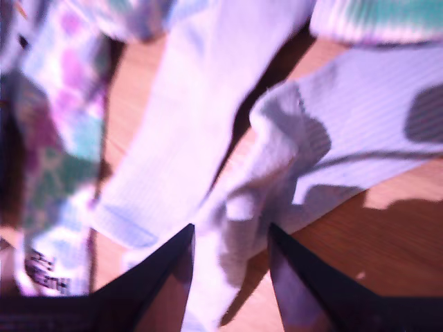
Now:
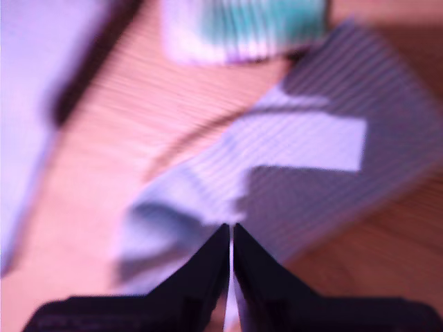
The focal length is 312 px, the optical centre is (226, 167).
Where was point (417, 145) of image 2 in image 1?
out of view
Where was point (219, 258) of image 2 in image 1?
on the gripper
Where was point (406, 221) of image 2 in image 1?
out of view
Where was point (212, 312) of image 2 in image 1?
on the gripper
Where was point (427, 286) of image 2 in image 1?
out of view
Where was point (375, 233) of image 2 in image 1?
out of view
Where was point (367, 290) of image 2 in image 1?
out of view
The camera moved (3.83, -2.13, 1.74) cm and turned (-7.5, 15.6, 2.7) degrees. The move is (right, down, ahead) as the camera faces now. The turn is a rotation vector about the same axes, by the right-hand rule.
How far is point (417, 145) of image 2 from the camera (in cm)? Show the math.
In image 1: out of view, so can't triangulate
Depth by eye: about 13.6 cm
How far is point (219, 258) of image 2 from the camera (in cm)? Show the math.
In image 1: it moves with the camera, so can't triangulate
Depth by eye: about 9.9 cm
